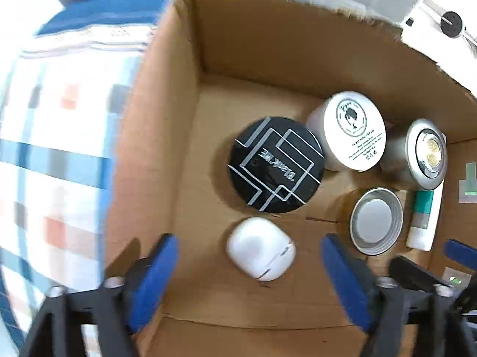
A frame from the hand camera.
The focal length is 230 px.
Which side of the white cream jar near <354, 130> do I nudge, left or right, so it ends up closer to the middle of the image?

right

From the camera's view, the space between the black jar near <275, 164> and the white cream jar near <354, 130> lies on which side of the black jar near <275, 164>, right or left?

right

